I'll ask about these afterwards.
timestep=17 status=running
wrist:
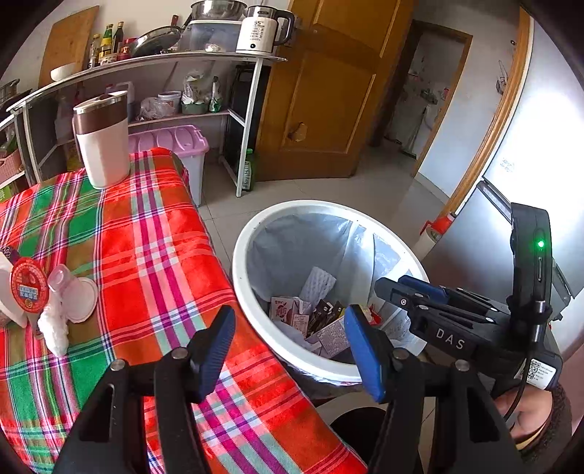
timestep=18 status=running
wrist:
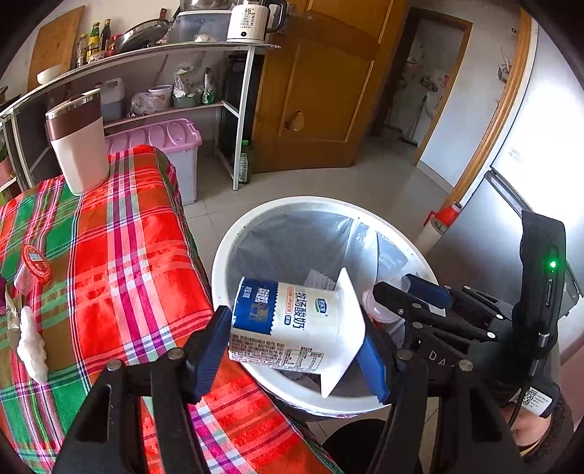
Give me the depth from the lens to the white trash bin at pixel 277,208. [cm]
25.0

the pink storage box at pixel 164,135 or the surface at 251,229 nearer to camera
surface at 251,229

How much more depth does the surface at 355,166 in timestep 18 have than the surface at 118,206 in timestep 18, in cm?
138.9

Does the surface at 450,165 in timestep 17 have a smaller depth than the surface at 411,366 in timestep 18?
No.

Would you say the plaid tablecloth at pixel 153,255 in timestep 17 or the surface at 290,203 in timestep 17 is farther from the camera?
surface at 290,203 in timestep 17

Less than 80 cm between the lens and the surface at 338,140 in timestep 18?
No.

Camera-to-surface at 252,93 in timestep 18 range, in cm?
88.5

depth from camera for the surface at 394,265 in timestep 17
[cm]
29.9

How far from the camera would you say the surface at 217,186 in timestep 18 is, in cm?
106.8

